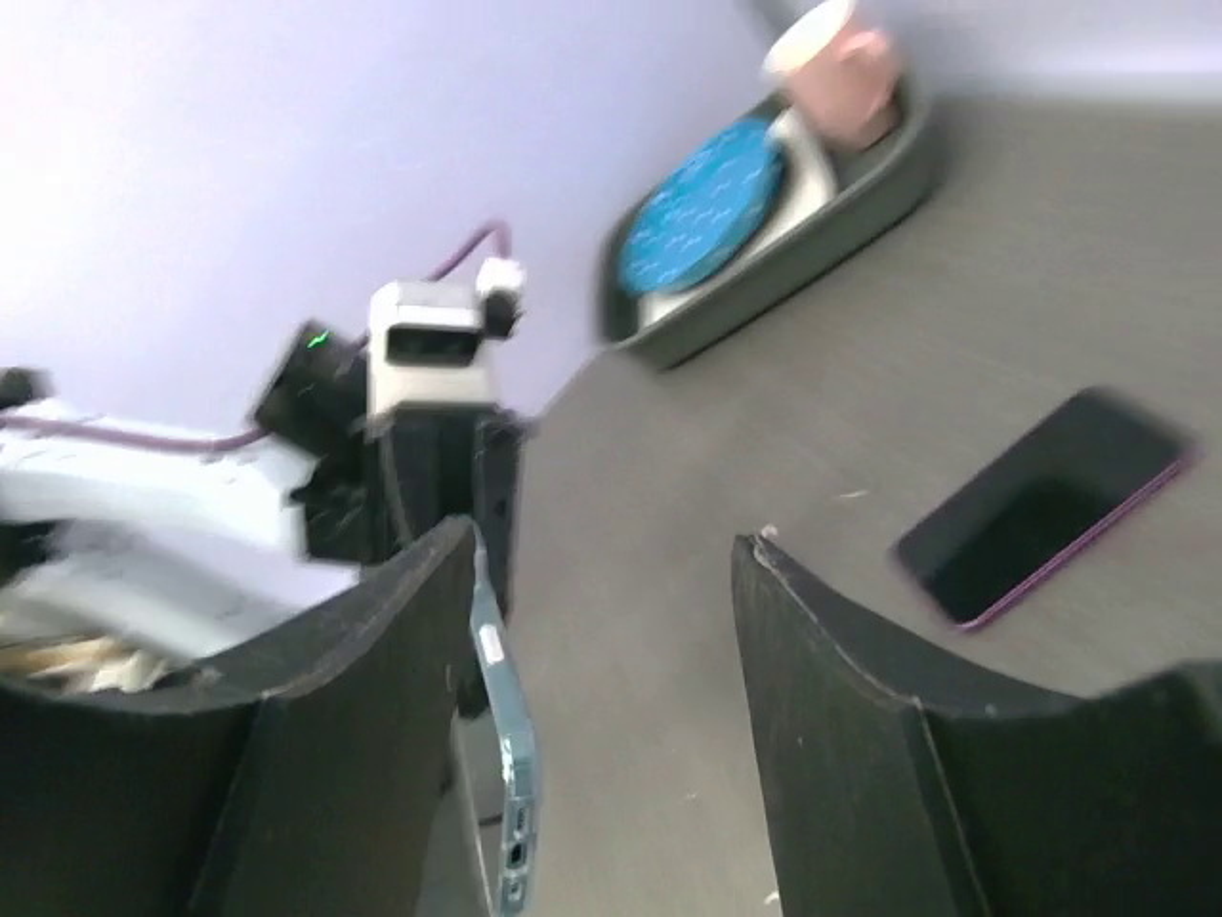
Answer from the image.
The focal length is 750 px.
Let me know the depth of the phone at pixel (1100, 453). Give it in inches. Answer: 15.0 in
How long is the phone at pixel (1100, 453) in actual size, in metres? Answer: 0.142 m
